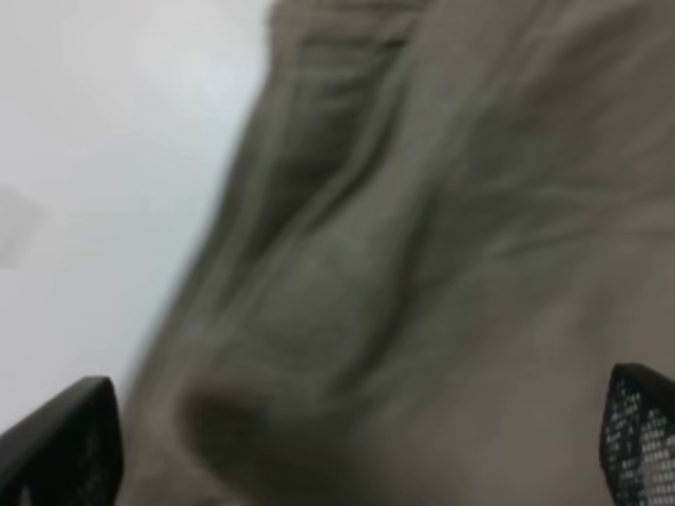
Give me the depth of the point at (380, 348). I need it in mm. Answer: Depth: 207 mm.
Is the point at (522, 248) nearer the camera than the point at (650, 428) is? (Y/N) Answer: N
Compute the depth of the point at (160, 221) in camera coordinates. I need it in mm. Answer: It's 226 mm away.
